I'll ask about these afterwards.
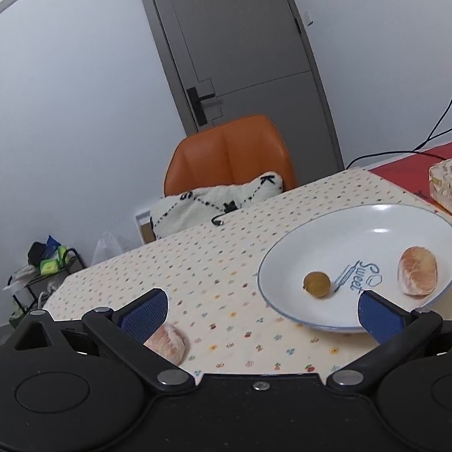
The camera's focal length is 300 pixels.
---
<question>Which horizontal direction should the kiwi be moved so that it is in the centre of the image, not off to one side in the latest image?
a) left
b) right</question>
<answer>a) left</answer>
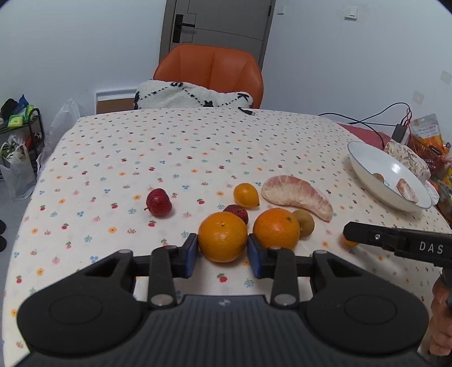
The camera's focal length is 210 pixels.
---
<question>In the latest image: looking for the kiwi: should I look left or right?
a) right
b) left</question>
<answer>a) right</answer>
